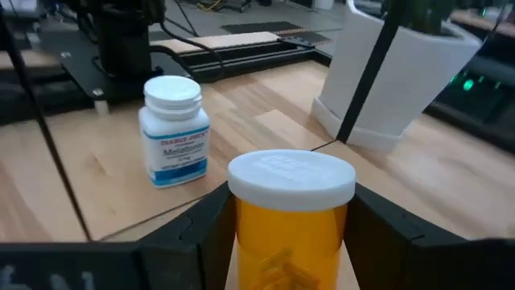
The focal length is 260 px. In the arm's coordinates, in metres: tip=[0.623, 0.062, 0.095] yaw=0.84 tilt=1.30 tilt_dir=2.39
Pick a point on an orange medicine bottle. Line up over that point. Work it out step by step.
Orange medicine bottle: at (289, 221)
Going straight down, the gripper lands at: (285, 190)
Gap right in the picture ≈ -0.003 m
Gap up in the picture ≈ -0.027 m
Picture right, in the arm's axes = (cos(yaw), sin(yaw)) = (cos(0.84), sin(0.84)) = (0.667, 0.745)
Picture up, in the arm's axes = (-sin(yaw), cos(yaw)) = (-0.745, 0.667)
Move = gap right × picture right + gap up × picture up = -0.003 × (0.667, 0.745) + (-0.027) × (-0.745, 0.667) = (0.018, -0.020) m
Goal = tip + move = (0.623, 0.062) + (0.018, -0.020) = (0.641, 0.042) m
Length of the move = √(0.018² + (-0.020)²) = 0.027 m
Lined up to begin with (within 0.02 m)? 0.027 ≥ 0.02, so no
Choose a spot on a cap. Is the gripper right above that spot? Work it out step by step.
Cap: at (291, 181)
Going straight down, the gripper lands at: (285, 190)
Gap right in the picture ≈ -0.002 m
Gap up in the picture ≈ -0.017 m (measured parallel to the ground, though from here the point appears above the landing spot)
Picture right, in the arm's axes = (cos(yaw), sin(yaw)) = (cos(0.84), sin(0.84)) = (0.667, 0.745)
Picture up, in the arm's axes = (-sin(yaw), cos(yaw)) = (-0.745, 0.667)
Move = gap right × picture right + gap up × picture up = -0.002 × (0.667, 0.745) + (-0.017) × (-0.745, 0.667) = (0.011, -0.013) m
Goal = tip + move = (0.623, 0.062) + (0.011, -0.013) = (0.634, 0.049) m
Length of the move = √(0.011² + (-0.013)²) = 0.017 m
Lined up (within 0.02 m)? 0.017 < 0.02, so yes
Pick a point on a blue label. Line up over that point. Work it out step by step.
Blue label: at (179, 173)
Going straight down, the gripper lands at: (285, 190)
Gap right in the picture ≈ -0.071 m
Gap up in the picture ≈ 0.083 m
Picture right, in the arm's axes = (cos(yaw), sin(yaw)) = (cos(0.84), sin(0.84)) = (0.667, 0.745)
Picture up, in the arm's axes = (-sin(yaw), cos(yaw)) = (-0.745, 0.667)
Move = gap right × picture right + gap up × picture up = -0.071 × (0.667, 0.745) + 0.083 × (-0.745, 0.667) = (-0.109, 0.002) m
Goal = tip + move = (0.623, 0.062) + (-0.109, 0.002) = (0.514, 0.064) m
Length of the move = √((-0.109)² + 0.002²) = 0.109 m
Lined up to begin with (within 0.02 m)? 0.109 ≥ 0.02, so no
